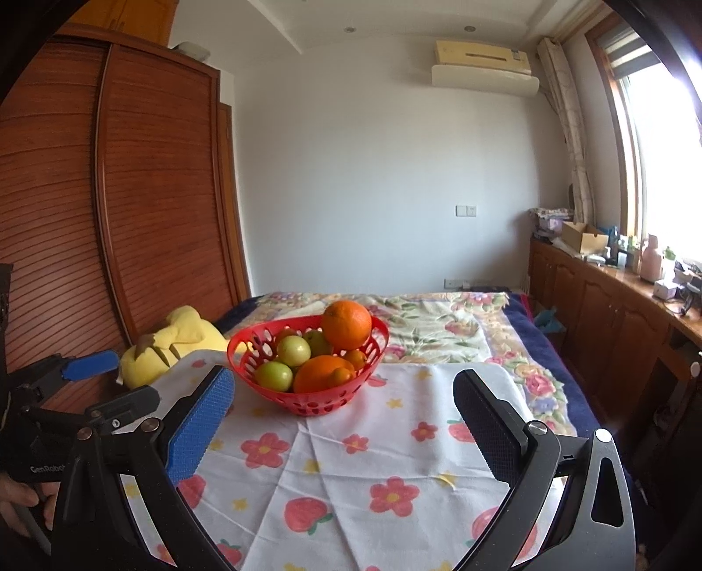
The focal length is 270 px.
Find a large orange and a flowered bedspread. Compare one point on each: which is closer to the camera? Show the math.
Large orange: at (347, 324), depth ≈ 41.0 cm
Flowered bedspread: at (461, 326), depth ≈ 112.4 cm
Comparison: 41.0 < 112.4
Closer: large orange
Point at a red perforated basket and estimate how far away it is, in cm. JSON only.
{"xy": [318, 403], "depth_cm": 32.4}
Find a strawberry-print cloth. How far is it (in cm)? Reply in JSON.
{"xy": [386, 482], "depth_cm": 25.3}
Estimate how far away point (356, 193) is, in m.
2.053
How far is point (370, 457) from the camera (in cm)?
29.4
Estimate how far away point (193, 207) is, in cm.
107.6
